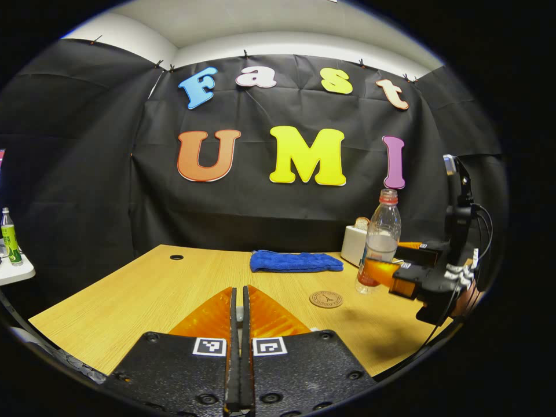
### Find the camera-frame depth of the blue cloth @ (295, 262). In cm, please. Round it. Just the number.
63

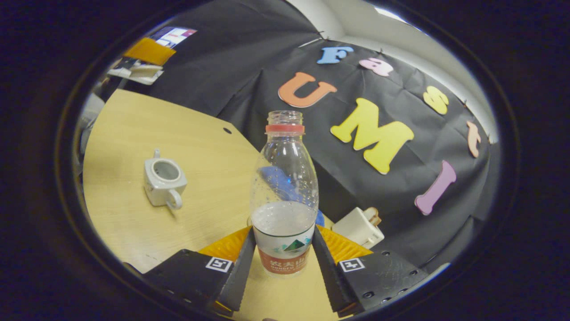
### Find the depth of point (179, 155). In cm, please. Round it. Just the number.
33

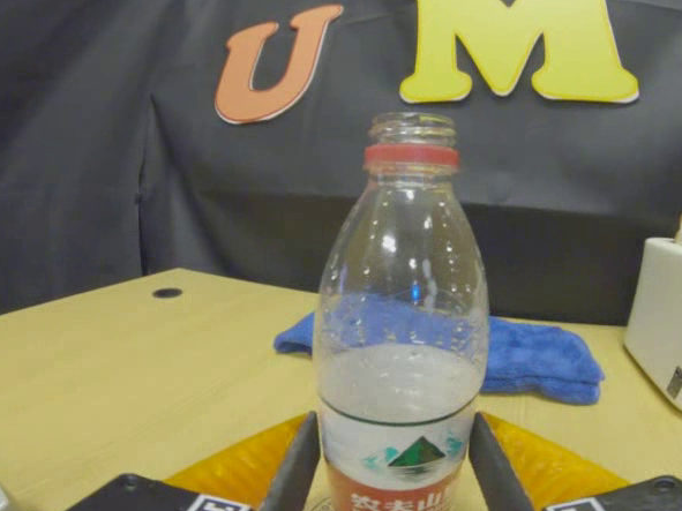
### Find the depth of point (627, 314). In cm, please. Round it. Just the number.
39

